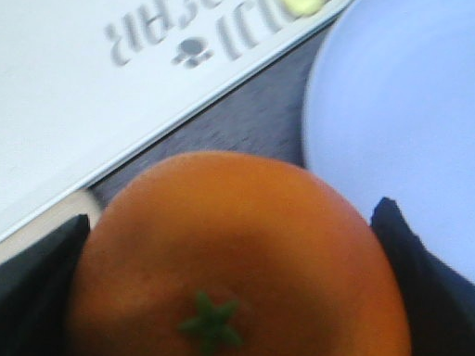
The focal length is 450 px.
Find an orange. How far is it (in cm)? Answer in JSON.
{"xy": [247, 234], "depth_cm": 8.2}
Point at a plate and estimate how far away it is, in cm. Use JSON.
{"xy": [422, 108], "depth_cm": 23.5}
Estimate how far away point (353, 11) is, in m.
0.24
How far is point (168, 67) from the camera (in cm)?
25.5
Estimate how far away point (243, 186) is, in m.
0.09
